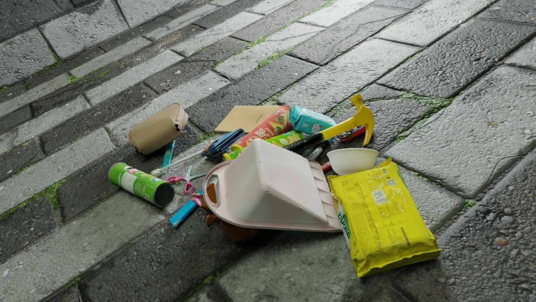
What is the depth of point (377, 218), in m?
0.724
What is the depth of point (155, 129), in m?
1.218
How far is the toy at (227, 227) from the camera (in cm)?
89.0
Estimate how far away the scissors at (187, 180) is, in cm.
109.5
